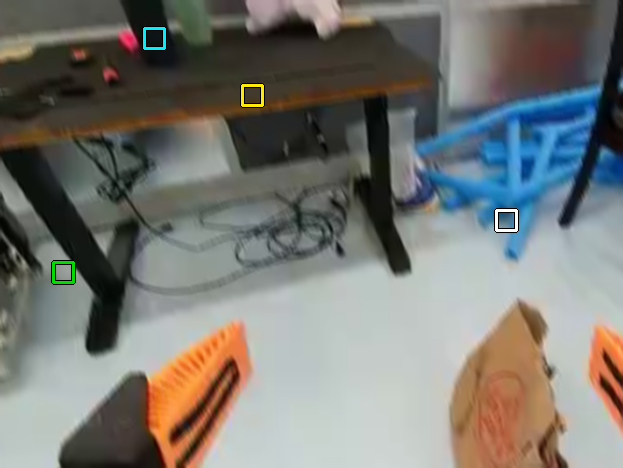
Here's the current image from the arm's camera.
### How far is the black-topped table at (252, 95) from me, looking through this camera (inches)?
Approximately 40 inches.

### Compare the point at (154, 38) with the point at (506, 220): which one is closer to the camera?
That would be the point at (154, 38).

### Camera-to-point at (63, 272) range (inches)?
The point at (63, 272) sits about 66 inches away.

